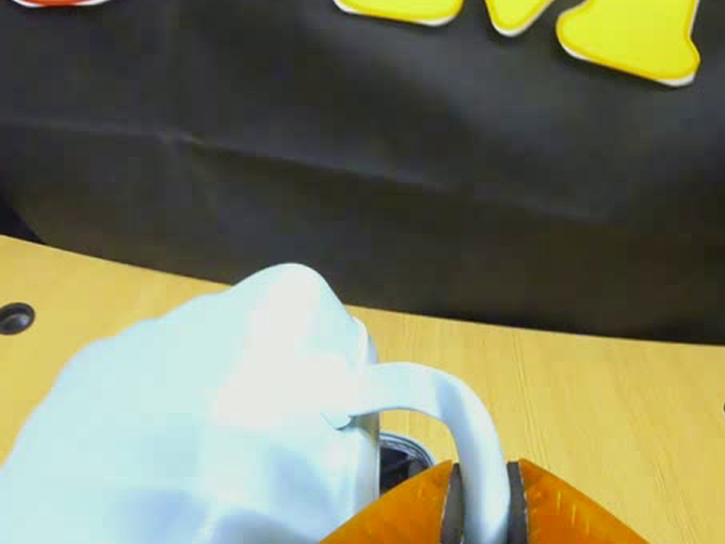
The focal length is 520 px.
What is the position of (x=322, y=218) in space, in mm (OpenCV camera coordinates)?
(-43, -62, 521)

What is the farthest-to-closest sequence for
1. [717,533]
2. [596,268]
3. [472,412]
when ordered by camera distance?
[596,268], [717,533], [472,412]

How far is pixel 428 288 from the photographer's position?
566 millimetres

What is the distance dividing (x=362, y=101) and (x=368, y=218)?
136 mm

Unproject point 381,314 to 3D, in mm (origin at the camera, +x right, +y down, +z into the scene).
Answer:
(21, 55, 583)

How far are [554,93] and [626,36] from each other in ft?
0.311

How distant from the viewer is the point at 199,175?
503 millimetres

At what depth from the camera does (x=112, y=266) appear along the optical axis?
1.906 ft

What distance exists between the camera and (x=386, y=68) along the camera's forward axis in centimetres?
41.9

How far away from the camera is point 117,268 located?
22.84 inches

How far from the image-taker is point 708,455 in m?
0.416

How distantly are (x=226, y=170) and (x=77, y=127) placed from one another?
19.6 centimetres

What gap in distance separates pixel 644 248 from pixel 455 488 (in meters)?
0.484

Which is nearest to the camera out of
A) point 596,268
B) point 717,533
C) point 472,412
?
point 472,412

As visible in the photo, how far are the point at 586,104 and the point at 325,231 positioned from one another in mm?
298

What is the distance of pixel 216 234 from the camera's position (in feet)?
1.792

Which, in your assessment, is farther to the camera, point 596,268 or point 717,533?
point 596,268

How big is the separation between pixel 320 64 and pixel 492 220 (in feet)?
0.798

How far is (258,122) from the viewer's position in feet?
1.520

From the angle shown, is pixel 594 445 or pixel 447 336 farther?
pixel 447 336

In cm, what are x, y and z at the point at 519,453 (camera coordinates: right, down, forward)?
(13.7, 19.5, 42.9)

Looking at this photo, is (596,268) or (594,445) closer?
(594,445)

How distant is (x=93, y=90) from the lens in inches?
17.94
